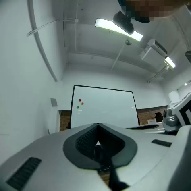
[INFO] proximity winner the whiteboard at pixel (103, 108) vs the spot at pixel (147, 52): the whiteboard at pixel (103, 108)
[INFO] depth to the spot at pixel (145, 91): 2194 millimeters
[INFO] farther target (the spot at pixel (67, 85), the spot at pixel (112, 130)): the spot at pixel (67, 85)
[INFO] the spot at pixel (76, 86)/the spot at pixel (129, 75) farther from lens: the spot at pixel (129, 75)
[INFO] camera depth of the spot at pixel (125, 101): 1040 millimeters
